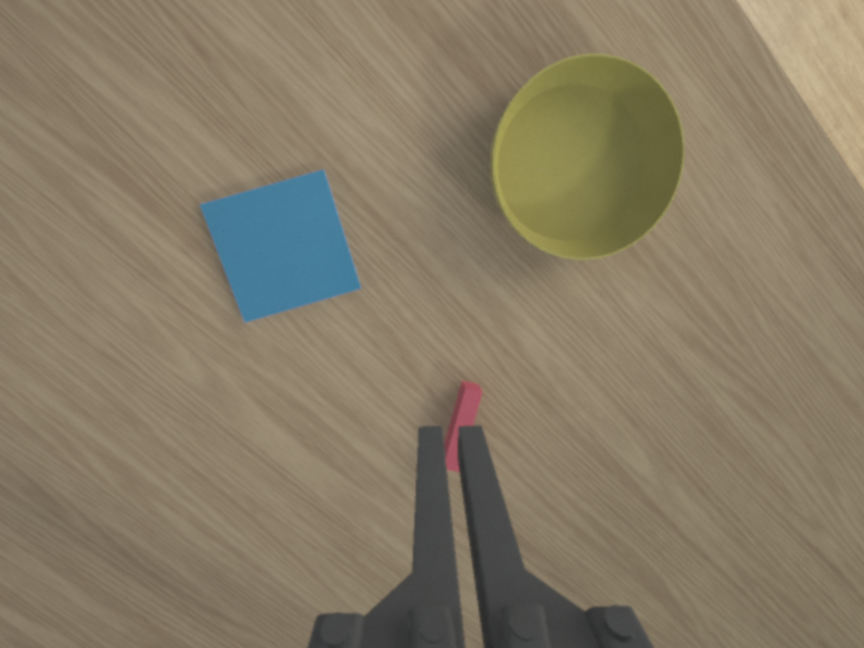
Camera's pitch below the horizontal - 73°
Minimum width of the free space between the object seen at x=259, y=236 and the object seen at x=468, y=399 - 102 mm
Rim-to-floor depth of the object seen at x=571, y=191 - 27 mm
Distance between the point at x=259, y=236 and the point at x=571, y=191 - 214 mm
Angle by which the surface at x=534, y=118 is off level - 0°
